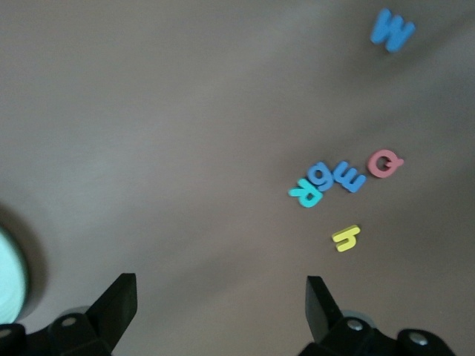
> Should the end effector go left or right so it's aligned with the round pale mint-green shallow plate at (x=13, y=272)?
Left
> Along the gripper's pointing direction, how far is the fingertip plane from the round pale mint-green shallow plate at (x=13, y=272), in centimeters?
20 cm
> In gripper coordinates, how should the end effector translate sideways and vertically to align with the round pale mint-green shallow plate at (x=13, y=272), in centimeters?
Left: 29 cm; down: 8 cm
